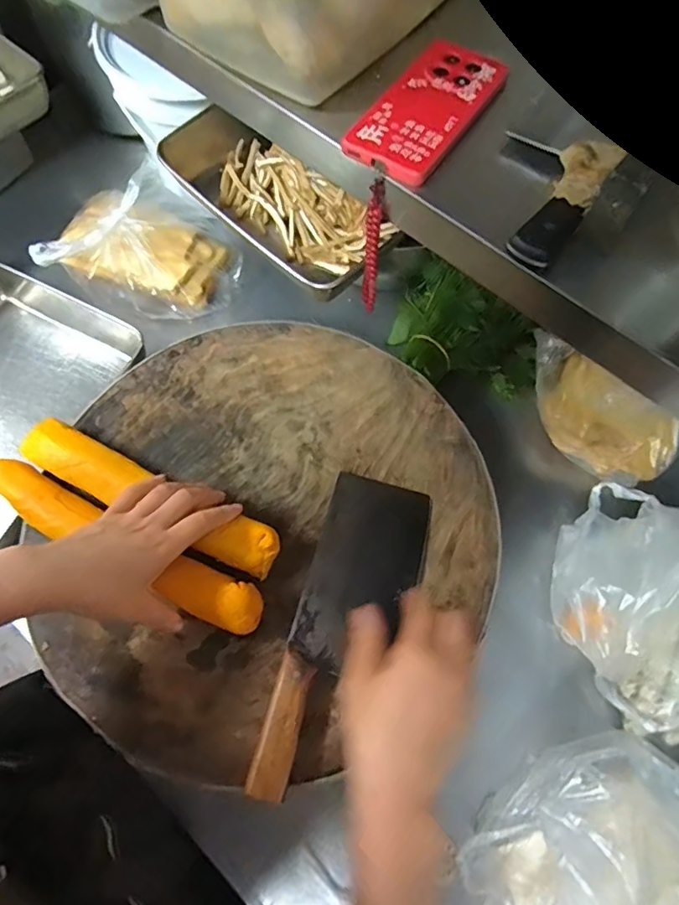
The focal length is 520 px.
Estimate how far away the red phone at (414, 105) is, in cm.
43.3
